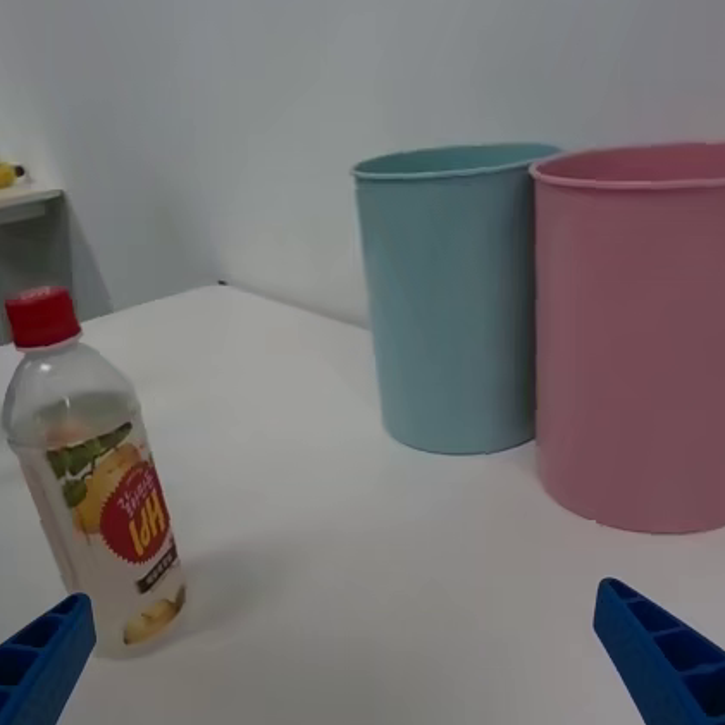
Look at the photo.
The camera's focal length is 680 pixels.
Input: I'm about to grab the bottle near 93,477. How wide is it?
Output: 6.3 cm
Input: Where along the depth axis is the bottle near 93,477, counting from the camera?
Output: 33.6 cm
